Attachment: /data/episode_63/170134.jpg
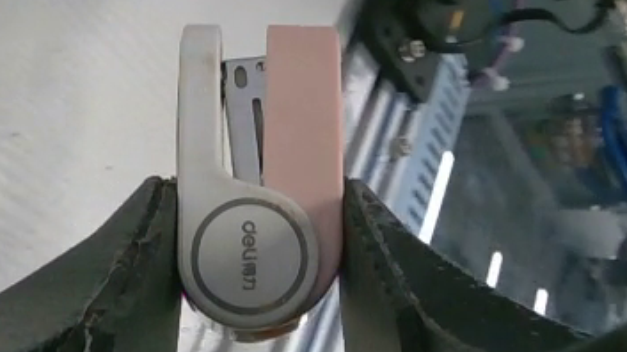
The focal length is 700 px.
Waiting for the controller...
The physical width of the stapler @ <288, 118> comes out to 3.1 cm.
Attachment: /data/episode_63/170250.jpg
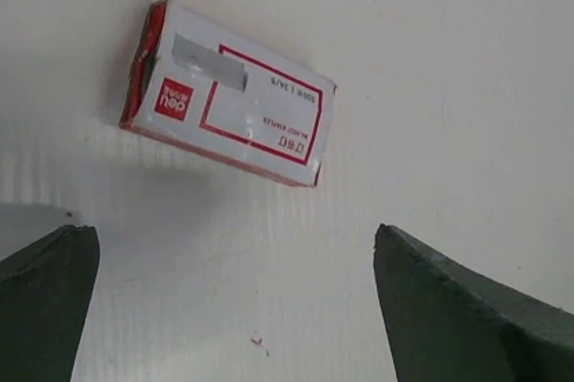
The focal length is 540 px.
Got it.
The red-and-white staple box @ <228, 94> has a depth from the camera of 16.4 cm.
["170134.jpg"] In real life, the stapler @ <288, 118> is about 5.6 cm long.
